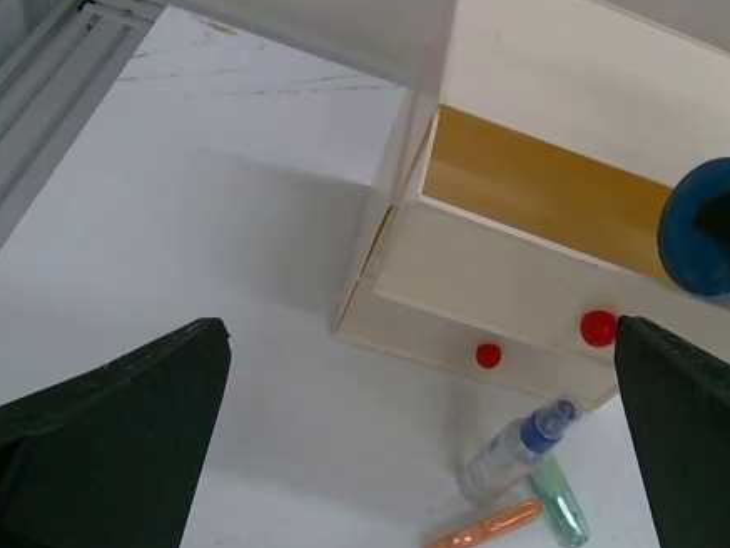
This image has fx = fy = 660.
sideways move to the orange pen: Right by 2.2 inches.
sideways move to the green tube: Right by 3.3 inches.
sideways move to the cream drawer box at (550, 126): Right by 2.5 inches.
the orange pen z distance from camera: 17.4 inches.
